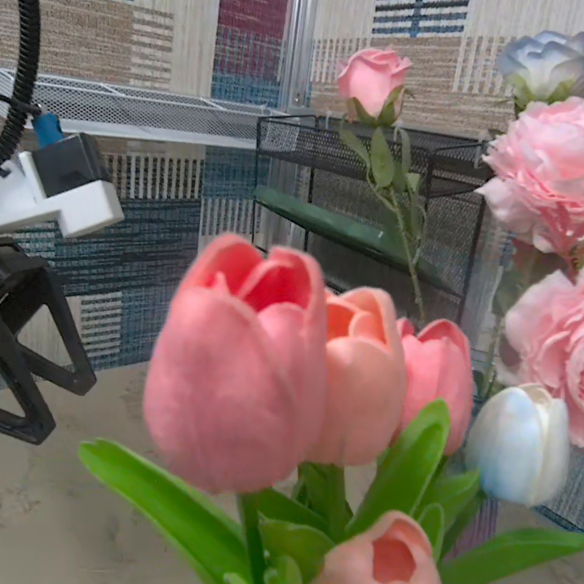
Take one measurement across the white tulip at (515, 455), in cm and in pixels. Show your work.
Real size ≈ 4.2 cm
Edge pixels: (507, 501), (530, 384)
Size in pixels = sqrt((530 - 507)^2 + (501 - 384)^2) = 119 px
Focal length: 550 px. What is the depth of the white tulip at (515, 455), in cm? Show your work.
Distance = focal length * real size / size in pixels = 550 * 4.2 / 119 = 19.4 cm
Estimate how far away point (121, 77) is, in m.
0.80
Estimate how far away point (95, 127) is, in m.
0.73
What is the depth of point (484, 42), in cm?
68.6
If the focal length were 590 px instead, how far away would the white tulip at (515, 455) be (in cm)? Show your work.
Distance = focal length * real size / size in pixels = 590 * 4.2 / 119 = 20.8 cm
